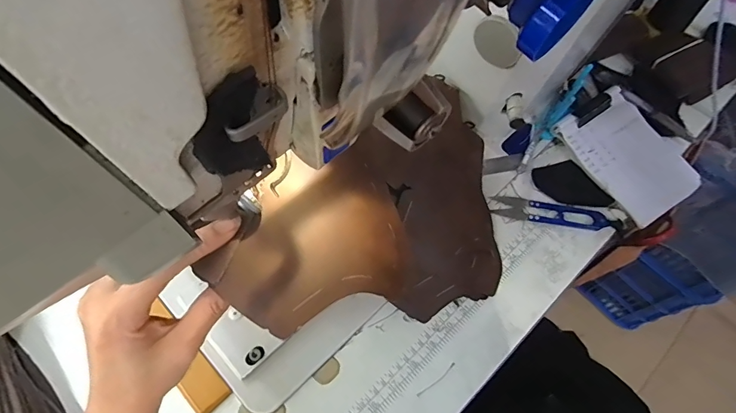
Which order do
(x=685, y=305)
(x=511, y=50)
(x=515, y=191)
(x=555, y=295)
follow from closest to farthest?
(x=511, y=50) < (x=555, y=295) < (x=515, y=191) < (x=685, y=305)

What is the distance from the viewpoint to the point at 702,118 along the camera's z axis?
1.596ft

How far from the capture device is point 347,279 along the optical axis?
0.232 m

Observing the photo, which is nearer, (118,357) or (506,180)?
(118,357)

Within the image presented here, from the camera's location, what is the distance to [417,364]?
0.379 meters

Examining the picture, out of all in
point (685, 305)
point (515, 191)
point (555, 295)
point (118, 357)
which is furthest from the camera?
point (685, 305)

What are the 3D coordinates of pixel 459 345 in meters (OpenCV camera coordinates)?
(0.086, 0.131, 0.387)

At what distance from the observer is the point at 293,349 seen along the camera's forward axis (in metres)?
0.382

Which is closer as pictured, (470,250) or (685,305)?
(470,250)

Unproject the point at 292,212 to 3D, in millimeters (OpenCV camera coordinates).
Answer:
(-45, 4, 245)

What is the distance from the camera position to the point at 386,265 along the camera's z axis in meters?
0.243

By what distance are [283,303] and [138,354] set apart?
80 mm

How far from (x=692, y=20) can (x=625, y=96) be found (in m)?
0.188

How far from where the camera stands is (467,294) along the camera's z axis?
1.313 ft

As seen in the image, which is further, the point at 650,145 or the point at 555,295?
the point at 650,145

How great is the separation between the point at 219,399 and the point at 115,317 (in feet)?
0.661

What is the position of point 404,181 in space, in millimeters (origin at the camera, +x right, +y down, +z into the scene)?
(35, -24, 393)

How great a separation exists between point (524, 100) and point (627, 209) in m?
0.171

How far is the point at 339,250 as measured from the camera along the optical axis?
238 millimetres

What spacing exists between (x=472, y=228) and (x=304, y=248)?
0.227 meters

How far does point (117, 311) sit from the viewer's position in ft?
0.673

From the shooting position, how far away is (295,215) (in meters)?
0.244

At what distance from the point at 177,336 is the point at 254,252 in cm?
6.1
